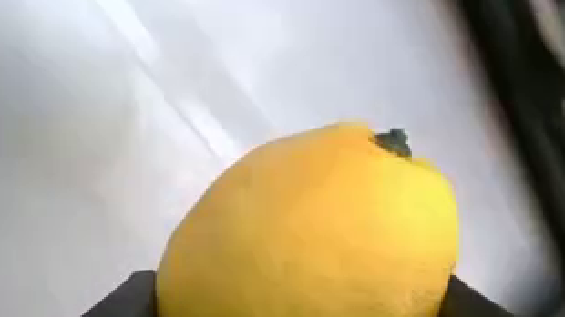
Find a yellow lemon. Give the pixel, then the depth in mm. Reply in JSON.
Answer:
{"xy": [305, 305], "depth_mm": 80}

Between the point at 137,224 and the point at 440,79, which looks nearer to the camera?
the point at 137,224

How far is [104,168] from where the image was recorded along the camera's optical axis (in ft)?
0.629

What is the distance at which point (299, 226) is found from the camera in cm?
8.2

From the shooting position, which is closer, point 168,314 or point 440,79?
point 168,314

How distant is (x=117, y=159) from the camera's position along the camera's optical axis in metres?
0.193

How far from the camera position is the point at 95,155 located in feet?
0.621

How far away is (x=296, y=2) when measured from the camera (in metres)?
0.211

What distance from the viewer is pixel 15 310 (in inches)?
7.43

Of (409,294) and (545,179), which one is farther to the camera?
(545,179)

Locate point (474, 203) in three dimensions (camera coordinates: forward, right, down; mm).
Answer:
(288, 90, 22)

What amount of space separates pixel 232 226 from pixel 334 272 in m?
0.016

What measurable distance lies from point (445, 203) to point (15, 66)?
133 mm

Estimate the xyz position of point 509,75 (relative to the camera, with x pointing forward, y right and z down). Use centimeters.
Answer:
(26.7, 9.6, -3.5)

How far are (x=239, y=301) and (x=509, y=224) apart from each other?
25.5 centimetres

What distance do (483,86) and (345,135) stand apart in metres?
0.191

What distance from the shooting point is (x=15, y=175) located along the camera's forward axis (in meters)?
0.178

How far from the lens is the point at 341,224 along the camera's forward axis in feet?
0.270
